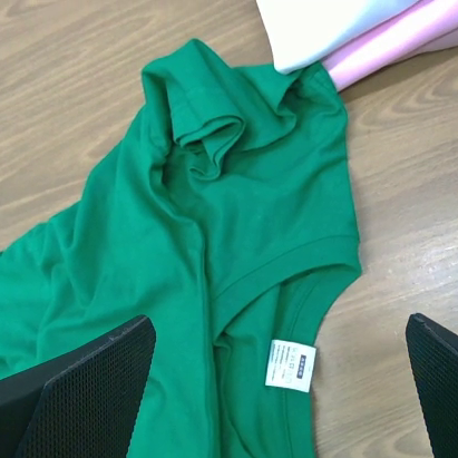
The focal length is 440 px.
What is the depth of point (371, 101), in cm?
30.8
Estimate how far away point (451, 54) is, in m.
0.30
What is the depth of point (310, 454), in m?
0.28
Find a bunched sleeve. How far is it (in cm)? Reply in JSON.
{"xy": [210, 126], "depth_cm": 28.4}
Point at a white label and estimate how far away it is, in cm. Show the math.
Pixel: (293, 366)
Edges: (286, 388), (294, 342)
Size in the image = sqrt((294 - 286)^2 + (388 - 342)^2) = 47 px
True size ≈ 3.0 cm
Depth = focal length * true size / size in the image = 440 * 3.0 / 47 = 28.1 cm
